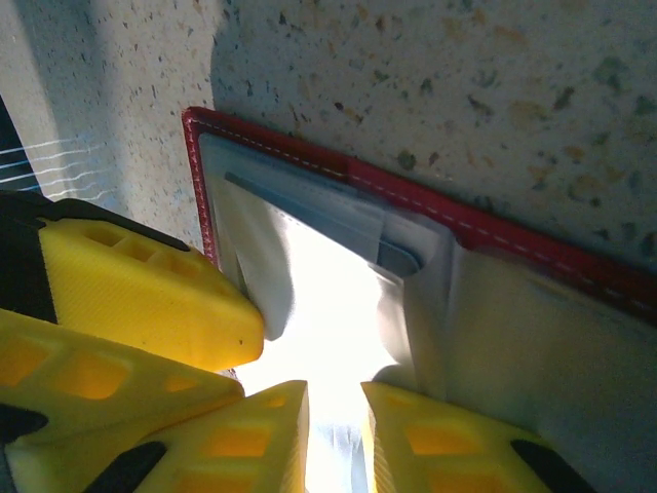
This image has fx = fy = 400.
(1) What's the range from the camera to the spot at (451, 310), in millimetres? Roughly is fine. Just the number.
Solution: 67
(2) For this image, determine the depth of the spot at (458, 26). (Unit: millimetres) Roughly is fine. Just the number.
Solution: 53
(3) If I'm looking through this camera, how far away is the spot at (143, 446), in millimetres? Roughly is fine. Just the number.
Solution: 62
(4) Looking at this photo, what's the depth of the spot at (148, 120), in millimetres? Roughly is fine. Just the number.
Solution: 147
(5) closer one? the spot at (234, 191) / the spot at (596, 276)
Solution: spot at (596, 276)
(6) Depth estimate for the spot at (310, 299), please. (Unit: millimetres) Roughly is fine. Just the number.
Solution: 97
(7) Between the spot at (148, 120) and the spot at (234, 191), what's the distance, in millimetres? Roughly is fine. Just the number.
Solution: 68
(8) Estimate the distance that separates the spot at (596, 276) and the spot at (451, 310). (Unit: millimetres) Roughly is fine. Just the number.
Solution: 22
